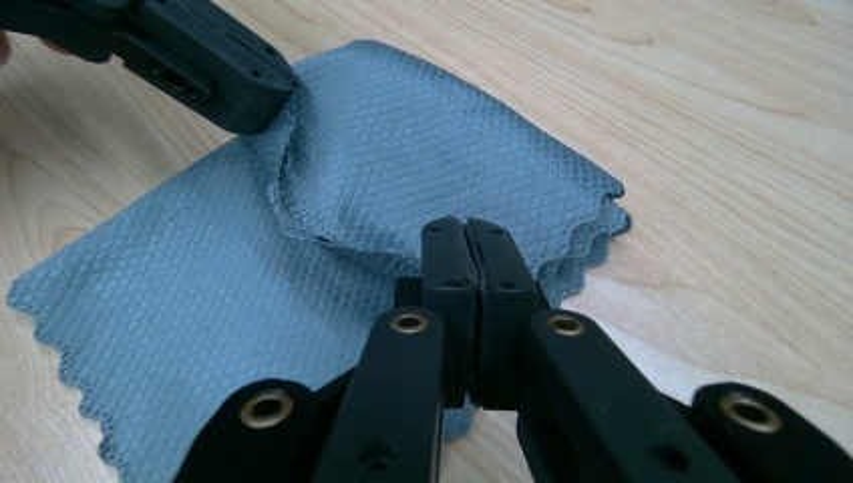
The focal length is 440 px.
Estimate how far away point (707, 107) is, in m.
0.17
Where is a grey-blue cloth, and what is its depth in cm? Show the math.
Pixel: (224, 290)
Opposite edges: (59, 351), (539, 131)
Size in the image = sqrt((539 - 59)^2 + (351 - 131)^2) = 528 px
Real size: about 15.0 cm
Depth = focal length * real size / size in the image = 440 * 15.0 / 528 = 12.5 cm
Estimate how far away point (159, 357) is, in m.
0.12
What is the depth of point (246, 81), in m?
0.12
